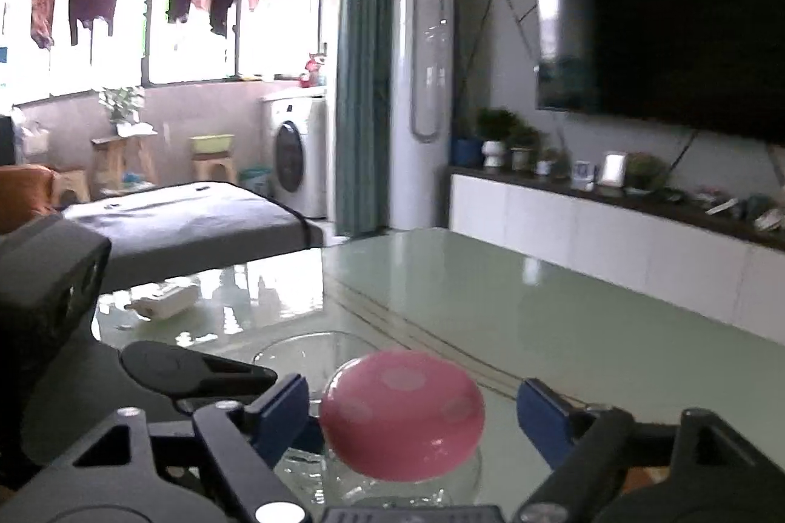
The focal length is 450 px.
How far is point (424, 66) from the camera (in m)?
2.251
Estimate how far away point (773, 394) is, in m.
0.379
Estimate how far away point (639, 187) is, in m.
1.840
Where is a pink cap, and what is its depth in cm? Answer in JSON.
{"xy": [400, 413], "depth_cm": 12.5}
